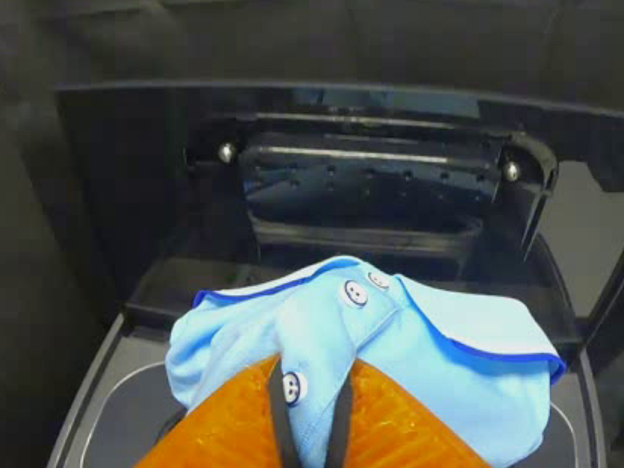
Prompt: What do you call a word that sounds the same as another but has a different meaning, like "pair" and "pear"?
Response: It's called a homophone.

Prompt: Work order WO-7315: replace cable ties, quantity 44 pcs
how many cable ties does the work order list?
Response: 44 pcs

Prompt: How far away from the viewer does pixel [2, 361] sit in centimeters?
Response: 28.9

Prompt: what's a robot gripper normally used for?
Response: It's used to grasp, hold and move objects.

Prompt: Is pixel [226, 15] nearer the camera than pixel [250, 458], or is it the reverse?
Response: pixel [250, 458]

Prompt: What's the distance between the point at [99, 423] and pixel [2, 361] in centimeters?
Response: 8.9

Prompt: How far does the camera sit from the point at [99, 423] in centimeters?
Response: 32.6

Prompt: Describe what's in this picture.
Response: An orange gripper is at a light blue piece of fabric with round face-like designs and dark blue edging, in front of a glossy black structure with a perforated panel.

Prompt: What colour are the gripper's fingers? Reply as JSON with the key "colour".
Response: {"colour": "orange"}

